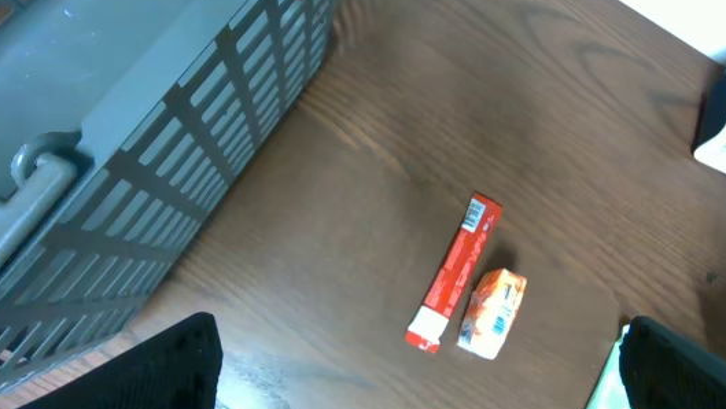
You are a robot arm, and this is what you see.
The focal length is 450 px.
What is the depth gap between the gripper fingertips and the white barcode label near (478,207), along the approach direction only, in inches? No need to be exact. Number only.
13
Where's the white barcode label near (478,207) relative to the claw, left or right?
right
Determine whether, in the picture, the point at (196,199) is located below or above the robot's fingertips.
above
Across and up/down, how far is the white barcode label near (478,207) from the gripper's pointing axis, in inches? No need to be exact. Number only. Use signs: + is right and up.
2, -6
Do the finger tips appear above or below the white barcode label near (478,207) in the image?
below
